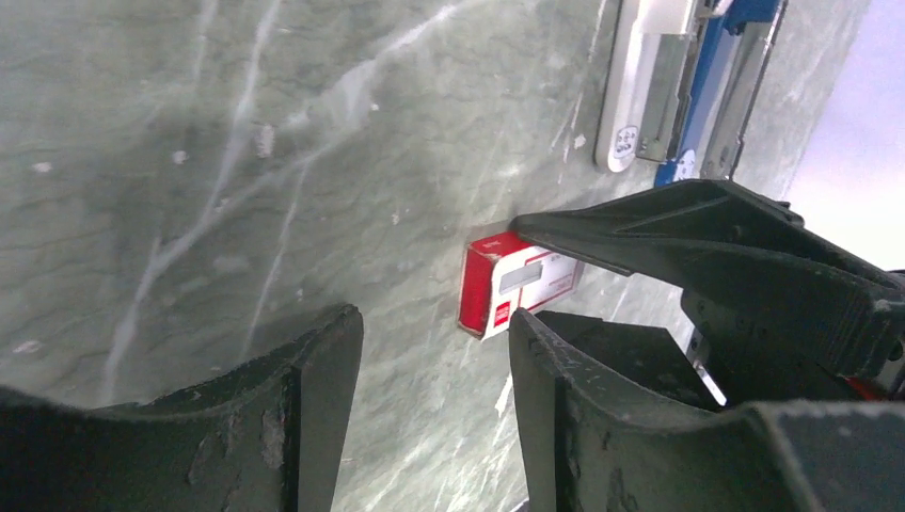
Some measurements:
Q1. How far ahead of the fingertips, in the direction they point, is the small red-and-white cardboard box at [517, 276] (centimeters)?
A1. 3.1

